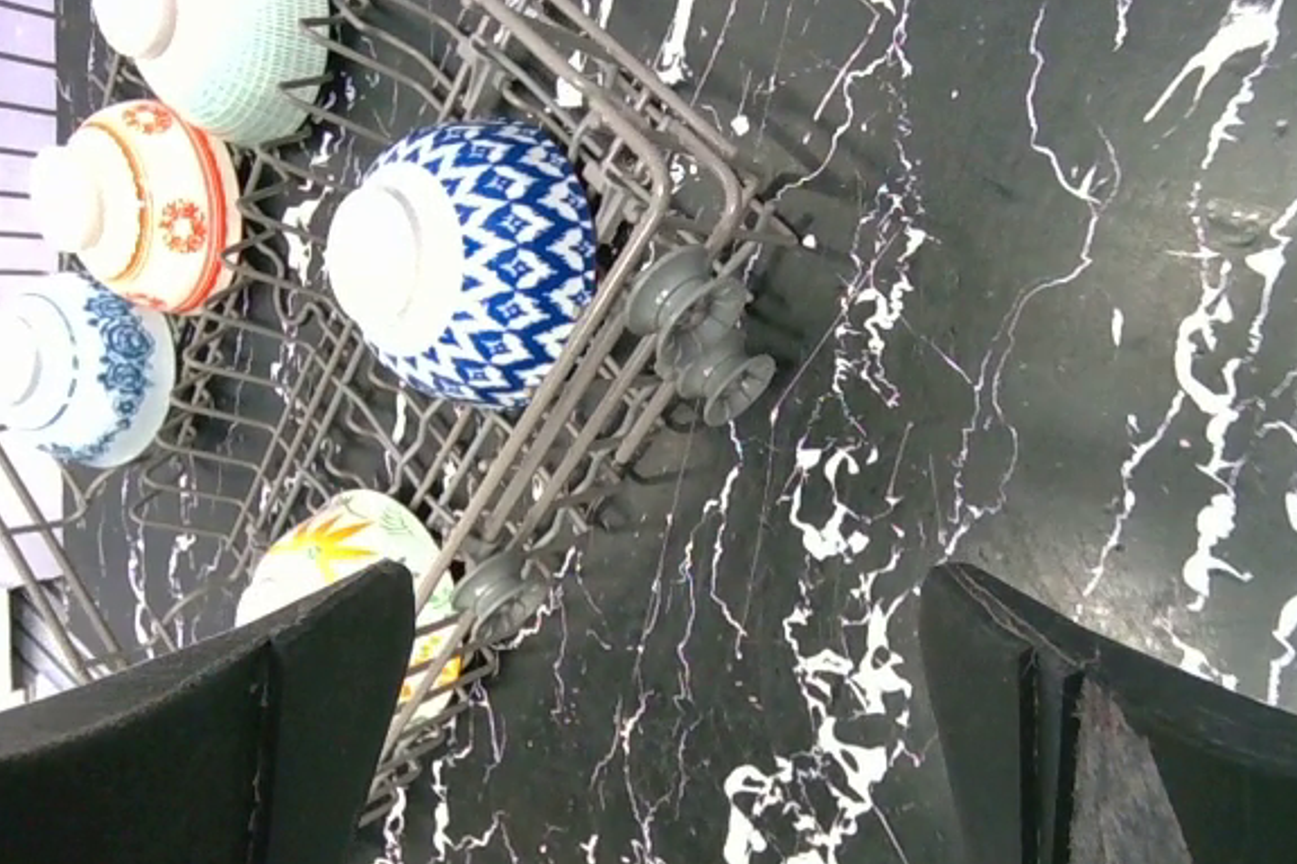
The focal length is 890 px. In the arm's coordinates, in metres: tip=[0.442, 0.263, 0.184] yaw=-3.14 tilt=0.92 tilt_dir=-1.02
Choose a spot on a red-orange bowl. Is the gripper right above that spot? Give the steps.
Red-orange bowl: pixel (138, 197)
Where the gripper would land: (962, 475)
Error right in the picture ≈ -0.388 m
Error up in the picture ≈ 0.111 m
Picture right, in the arm's axes = (cos(yaw), sin(yaw)) = (cos(-3.14), sin(-3.14)) = (-1.000, -0.002)
Picture up, in the arm's axes = (-sin(yaw), cos(yaw)) = (0.002, -1.000)
Move = error right × picture right + error up × picture up = -0.388 × (-1.000, -0.002) + 0.111 × (0.002, -1.000) = (0.388, -0.110) m
Goal = tip + move = (0.442, 0.263) + (0.388, -0.110) = (0.830, 0.153) m
Distance to move = √(0.388² + (-0.110)²) = 0.403 m
Lined up (within 0.02 m)? 0.403 ≥ 0.02, so no
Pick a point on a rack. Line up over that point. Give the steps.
Rack: pixel (601, 109)
Where the gripper would land: (962, 475)
Error right in the picture ≈ -0.067 m
Error up in the picture ≈ 0.099 m
Picture right, in the arm's axes = (cos(yaw), sin(yaw)) = (cos(-3.14), sin(-3.14)) = (-1.000, -0.002)
Picture up, in the arm's axes = (-sin(yaw), cos(yaw)) = (0.002, -1.000)
Move = error right × picture right + error up × picture up = -0.067 × (-1.000, -0.002) + 0.099 × (0.002, -1.000) = (0.067, -0.099) m
Goal = tip + move = (0.442, 0.263) + (0.067, -0.099) = (0.509, 0.164) m
Distance to move = √(0.067² + (-0.099)²) = 0.120 m
Lined up to begin with (within 0.02 m)? 0.120 ≥ 0.02, so no
